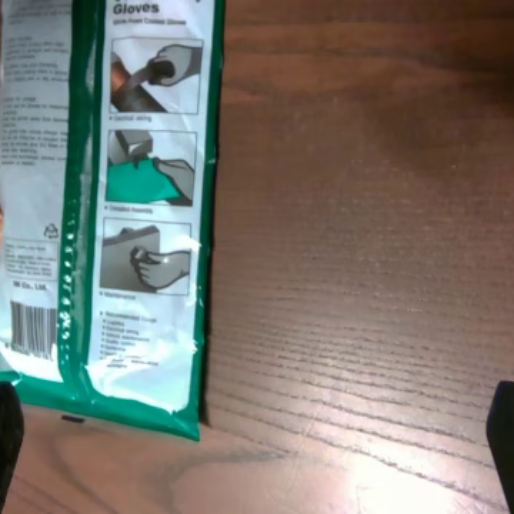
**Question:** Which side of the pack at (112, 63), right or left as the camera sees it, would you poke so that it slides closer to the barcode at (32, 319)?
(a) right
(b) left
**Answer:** (a) right

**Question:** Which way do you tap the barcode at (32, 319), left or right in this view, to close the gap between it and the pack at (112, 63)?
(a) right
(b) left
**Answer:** (a) right

